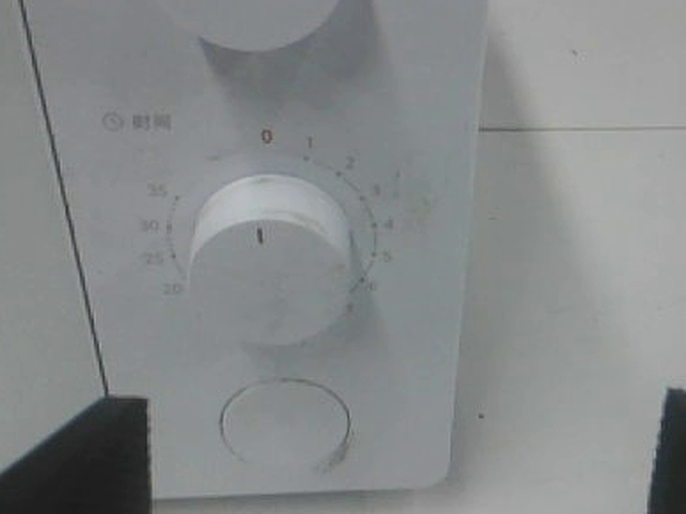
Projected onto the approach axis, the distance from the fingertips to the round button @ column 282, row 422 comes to 0.112 m.
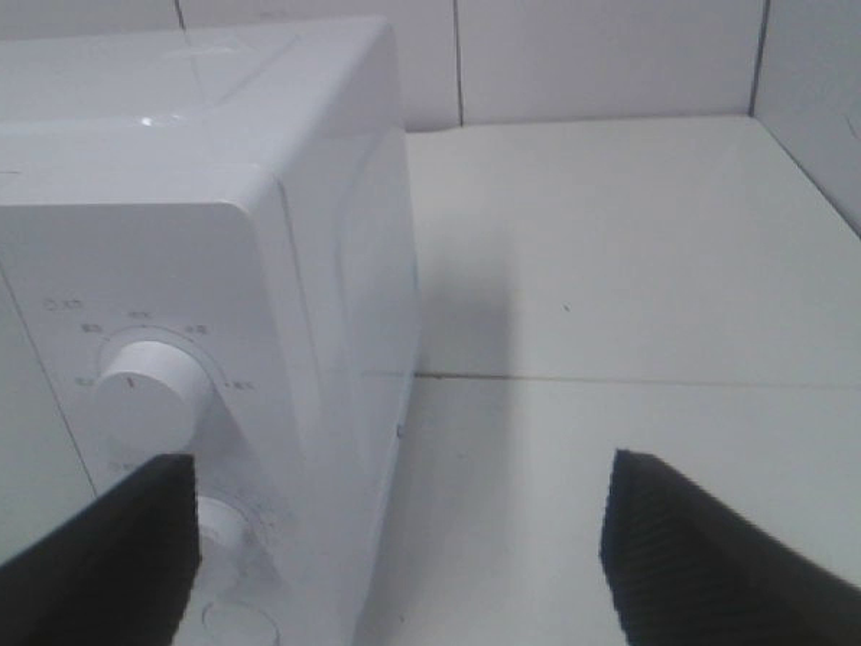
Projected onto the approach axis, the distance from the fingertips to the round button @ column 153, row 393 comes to 0.120 m.
